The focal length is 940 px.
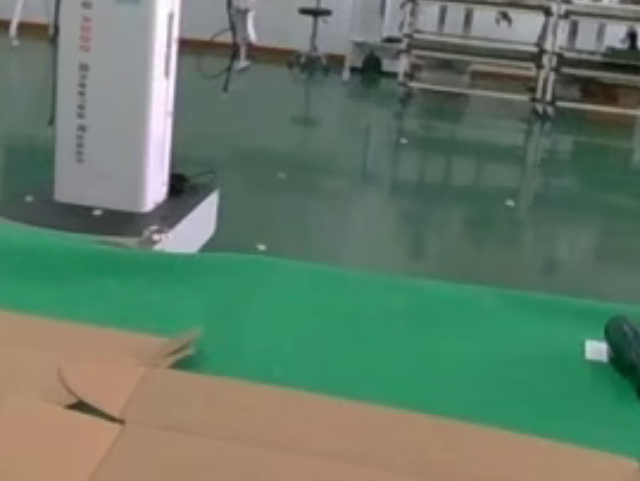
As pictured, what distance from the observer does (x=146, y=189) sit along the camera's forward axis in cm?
255.6

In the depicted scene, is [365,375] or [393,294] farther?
[393,294]

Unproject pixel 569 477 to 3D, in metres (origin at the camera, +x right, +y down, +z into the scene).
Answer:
(0.113, 0.107, 0.428)

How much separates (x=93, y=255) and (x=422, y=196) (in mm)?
3379

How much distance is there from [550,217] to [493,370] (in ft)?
11.384

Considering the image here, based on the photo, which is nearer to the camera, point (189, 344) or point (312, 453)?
point (312, 453)

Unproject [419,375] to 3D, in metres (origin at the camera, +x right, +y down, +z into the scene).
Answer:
(0.067, 0.091, 0.639)

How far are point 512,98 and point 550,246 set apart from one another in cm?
294.5

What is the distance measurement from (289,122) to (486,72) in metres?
1.968

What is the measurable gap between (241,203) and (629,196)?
74.04 inches

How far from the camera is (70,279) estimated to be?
0.735 meters

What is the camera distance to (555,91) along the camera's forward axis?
6.452 m

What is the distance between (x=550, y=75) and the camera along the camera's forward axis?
20.807 feet

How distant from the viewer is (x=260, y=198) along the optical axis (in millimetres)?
3857

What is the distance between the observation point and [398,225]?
3708mm

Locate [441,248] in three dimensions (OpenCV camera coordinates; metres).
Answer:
(0.449, 0.030, 3.516)

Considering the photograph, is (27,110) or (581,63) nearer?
(27,110)

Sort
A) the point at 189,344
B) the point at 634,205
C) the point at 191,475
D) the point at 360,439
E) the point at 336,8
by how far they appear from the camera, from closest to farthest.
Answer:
the point at 191,475, the point at 360,439, the point at 189,344, the point at 634,205, the point at 336,8

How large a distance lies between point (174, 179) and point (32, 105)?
248.1 cm

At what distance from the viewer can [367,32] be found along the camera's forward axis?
22.186 feet

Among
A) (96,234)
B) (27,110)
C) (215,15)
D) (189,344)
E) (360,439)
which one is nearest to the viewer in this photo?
(360,439)

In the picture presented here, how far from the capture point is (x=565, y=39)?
6386 mm

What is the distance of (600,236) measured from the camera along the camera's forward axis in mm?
3837
